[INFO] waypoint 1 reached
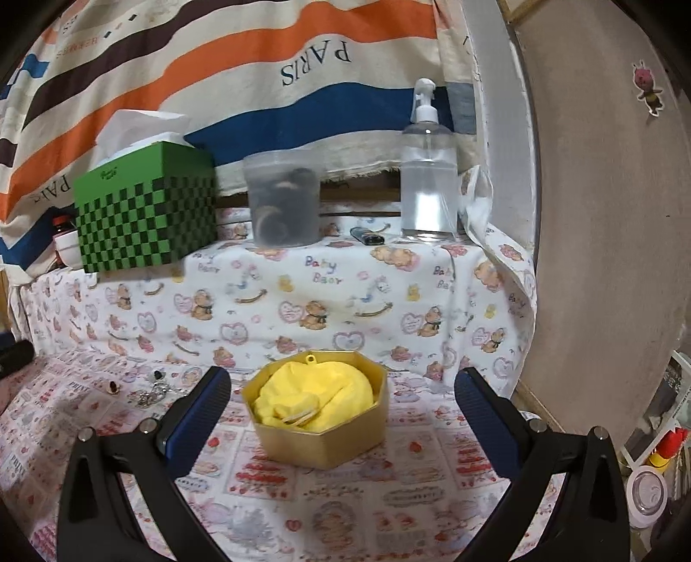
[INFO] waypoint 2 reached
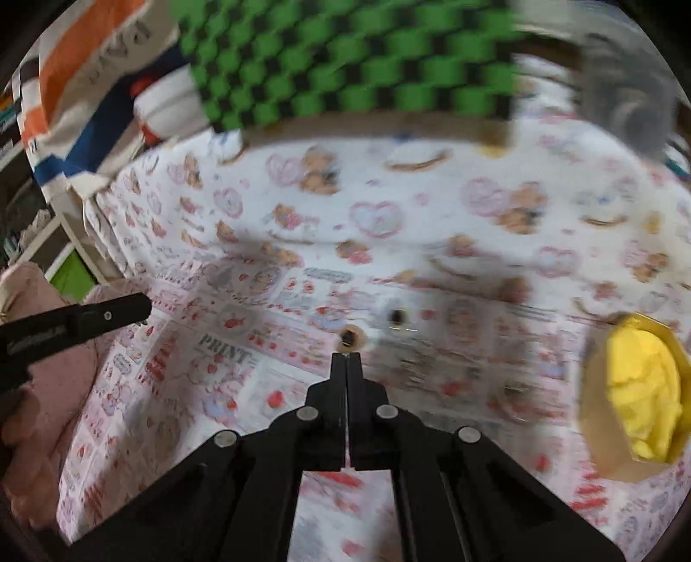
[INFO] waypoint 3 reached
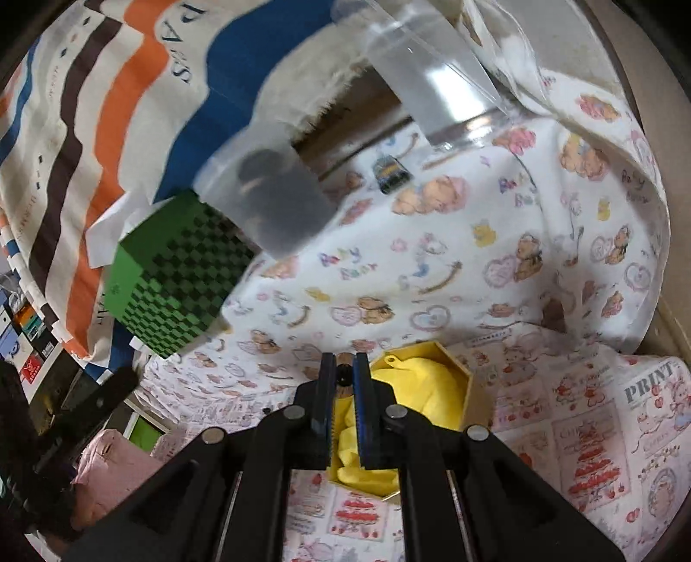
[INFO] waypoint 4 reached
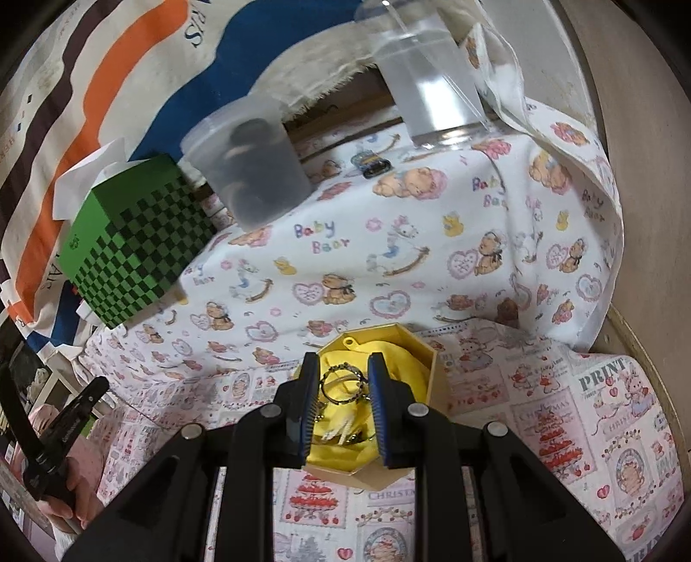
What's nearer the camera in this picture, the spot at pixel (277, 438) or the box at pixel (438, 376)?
spot at pixel (277, 438)
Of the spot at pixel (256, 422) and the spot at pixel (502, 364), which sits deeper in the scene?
spot at pixel (502, 364)
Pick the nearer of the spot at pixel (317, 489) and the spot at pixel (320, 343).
spot at pixel (317, 489)
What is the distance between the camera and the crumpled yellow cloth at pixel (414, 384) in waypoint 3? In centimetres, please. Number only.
19.5
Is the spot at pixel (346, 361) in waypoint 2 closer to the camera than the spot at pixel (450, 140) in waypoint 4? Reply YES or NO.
YES.
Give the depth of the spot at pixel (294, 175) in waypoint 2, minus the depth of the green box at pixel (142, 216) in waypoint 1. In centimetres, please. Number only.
-4.5
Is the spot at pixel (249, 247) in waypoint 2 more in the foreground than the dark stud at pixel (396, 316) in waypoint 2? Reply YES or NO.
NO.
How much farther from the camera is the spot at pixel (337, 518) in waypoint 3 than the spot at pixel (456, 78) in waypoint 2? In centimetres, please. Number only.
7.9
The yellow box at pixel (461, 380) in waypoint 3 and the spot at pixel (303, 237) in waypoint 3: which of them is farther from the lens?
spot at pixel (303, 237) in waypoint 3
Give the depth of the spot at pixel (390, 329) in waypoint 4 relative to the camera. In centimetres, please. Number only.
20.3
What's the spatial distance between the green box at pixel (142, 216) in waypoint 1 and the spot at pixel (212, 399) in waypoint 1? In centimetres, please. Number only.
24.3
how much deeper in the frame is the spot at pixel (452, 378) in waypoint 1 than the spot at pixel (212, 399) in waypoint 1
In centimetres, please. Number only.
19.4
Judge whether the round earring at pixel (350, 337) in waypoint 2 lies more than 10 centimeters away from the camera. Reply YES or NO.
YES.
